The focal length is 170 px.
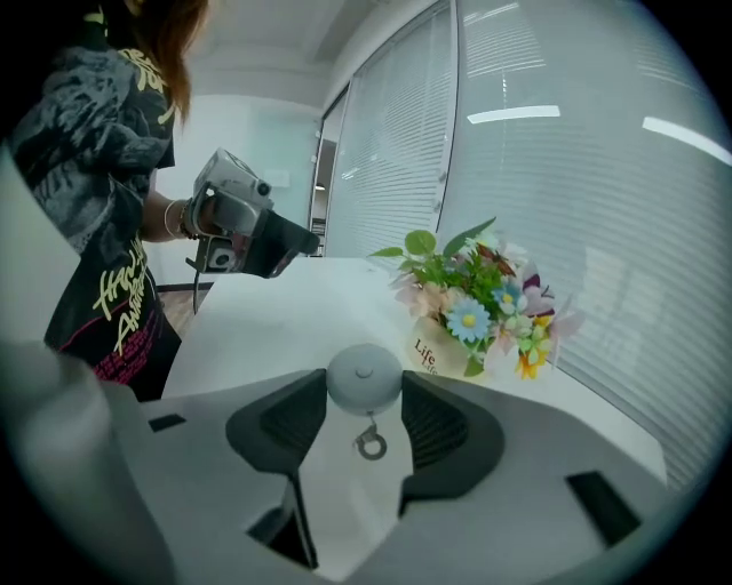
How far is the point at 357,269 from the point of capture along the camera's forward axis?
65.2 cm

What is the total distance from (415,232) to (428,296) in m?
0.086

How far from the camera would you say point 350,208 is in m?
1.005

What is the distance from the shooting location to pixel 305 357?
0.218 m

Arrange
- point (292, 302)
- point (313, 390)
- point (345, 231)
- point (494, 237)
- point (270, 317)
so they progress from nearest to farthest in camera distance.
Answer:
point (313, 390) → point (494, 237) → point (270, 317) → point (292, 302) → point (345, 231)

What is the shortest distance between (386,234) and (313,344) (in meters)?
0.611

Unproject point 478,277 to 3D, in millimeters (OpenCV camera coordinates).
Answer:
(112, -15, 154)

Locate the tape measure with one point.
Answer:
(364, 376)

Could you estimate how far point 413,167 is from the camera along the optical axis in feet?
1.821

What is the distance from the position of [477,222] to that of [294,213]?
187.5cm

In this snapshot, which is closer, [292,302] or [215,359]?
[215,359]

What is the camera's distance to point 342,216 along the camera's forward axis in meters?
1.115

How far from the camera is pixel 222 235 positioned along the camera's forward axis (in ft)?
0.578

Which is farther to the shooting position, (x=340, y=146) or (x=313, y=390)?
(x=340, y=146)

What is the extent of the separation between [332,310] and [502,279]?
11.37 inches

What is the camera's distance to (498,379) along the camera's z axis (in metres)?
0.210

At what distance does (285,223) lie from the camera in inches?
6.67

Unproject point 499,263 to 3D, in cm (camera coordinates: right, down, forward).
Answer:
(12.1, -2.6, 13.3)
